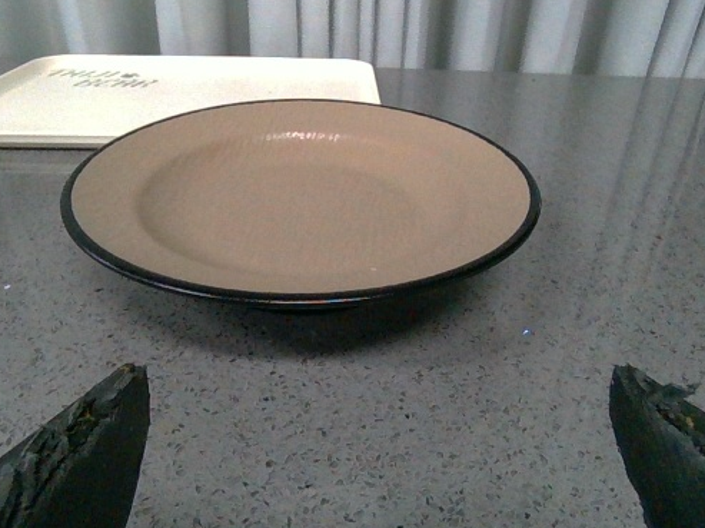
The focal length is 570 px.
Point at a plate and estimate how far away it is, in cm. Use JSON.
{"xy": [278, 203], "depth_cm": 32.0}
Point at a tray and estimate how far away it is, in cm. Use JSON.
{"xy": [67, 100], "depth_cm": 55.1}
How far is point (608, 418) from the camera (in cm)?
21.3
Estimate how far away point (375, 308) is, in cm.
27.0
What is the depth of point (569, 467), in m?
0.194
